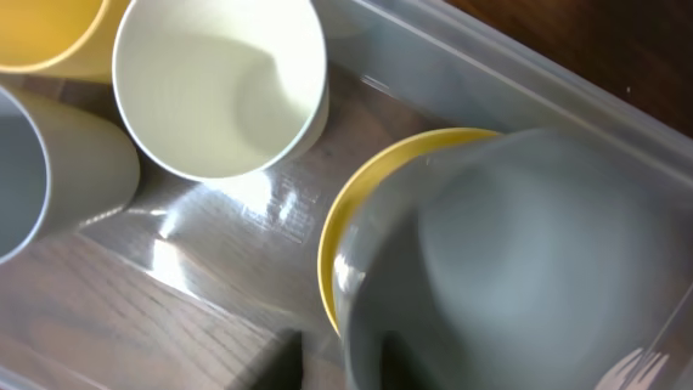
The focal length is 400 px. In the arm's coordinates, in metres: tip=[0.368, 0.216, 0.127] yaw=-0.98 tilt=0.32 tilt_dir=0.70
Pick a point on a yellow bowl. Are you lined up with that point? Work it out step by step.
Yellow bowl: at (41, 37)
Going straight down, the gripper lands at: (347, 251)
Error right in the picture ≈ -0.139 m
Error up in the picture ≈ 0.107 m
Picture right, in the arm's axes = (cos(yaw), sin(yaw)) = (cos(-0.98), sin(-0.98)) = (0.557, -0.830)
Picture up, in the arm's axes = (-sin(yaw), cos(yaw)) = (0.830, 0.557)
Move = error right × picture right + error up × picture up = -0.139 × (0.557, -0.830) + 0.107 × (0.830, 0.557) = (0.011, 0.175) m
New position = tip + move = (0.368, 0.216) + (0.011, 0.175) = (0.379, 0.391) m
Length of the move = √(0.011² + 0.175²) = 0.175 m
Lined up (within 0.02 m)? 0.175 ≥ 0.02, so no
